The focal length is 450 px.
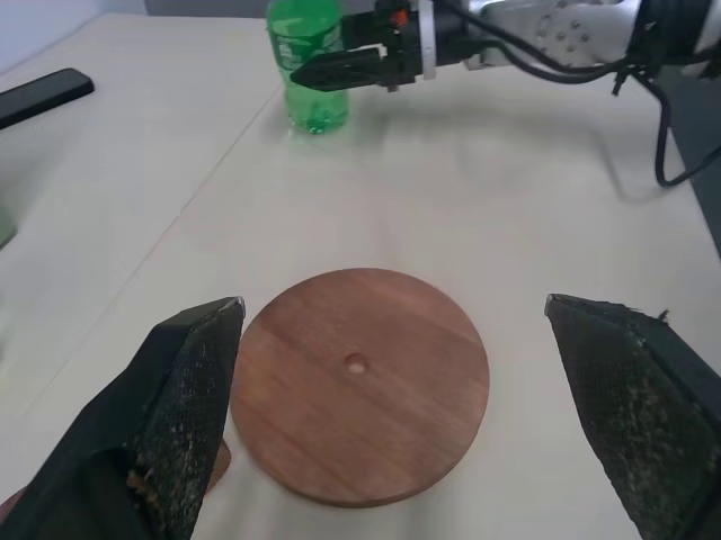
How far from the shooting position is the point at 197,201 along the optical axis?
0.37m

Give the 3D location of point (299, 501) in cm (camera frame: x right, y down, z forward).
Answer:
(-2.9, 11.0, 21.0)

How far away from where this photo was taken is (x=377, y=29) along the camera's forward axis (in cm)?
33.4

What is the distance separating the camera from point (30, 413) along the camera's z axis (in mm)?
255

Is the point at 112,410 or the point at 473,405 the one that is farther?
the point at 473,405

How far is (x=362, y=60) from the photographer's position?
334 millimetres

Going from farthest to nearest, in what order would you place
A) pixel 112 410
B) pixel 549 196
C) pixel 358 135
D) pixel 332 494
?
1. pixel 358 135
2. pixel 549 196
3. pixel 332 494
4. pixel 112 410

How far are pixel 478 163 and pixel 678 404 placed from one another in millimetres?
330

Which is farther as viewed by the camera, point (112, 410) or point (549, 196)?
point (549, 196)

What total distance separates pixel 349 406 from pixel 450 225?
0.16 m

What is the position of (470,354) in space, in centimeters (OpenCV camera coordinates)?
(6.0, 4.6, 24.3)

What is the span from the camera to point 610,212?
0.32m

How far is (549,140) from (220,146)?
0.983 ft

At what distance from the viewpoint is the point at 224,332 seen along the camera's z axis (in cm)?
9.0

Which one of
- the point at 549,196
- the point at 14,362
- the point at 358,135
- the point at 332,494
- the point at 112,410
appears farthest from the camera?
the point at 358,135

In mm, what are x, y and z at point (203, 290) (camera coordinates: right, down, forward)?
(-107, 13, 302)

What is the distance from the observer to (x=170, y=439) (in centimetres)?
6.4

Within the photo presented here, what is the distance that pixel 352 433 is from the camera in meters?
0.22

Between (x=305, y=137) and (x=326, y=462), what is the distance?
0.30 meters

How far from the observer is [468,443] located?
0.21 metres

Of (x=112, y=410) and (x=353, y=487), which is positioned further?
(x=353, y=487)

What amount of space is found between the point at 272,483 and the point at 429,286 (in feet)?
0.46

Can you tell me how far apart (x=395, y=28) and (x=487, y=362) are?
24.6 cm
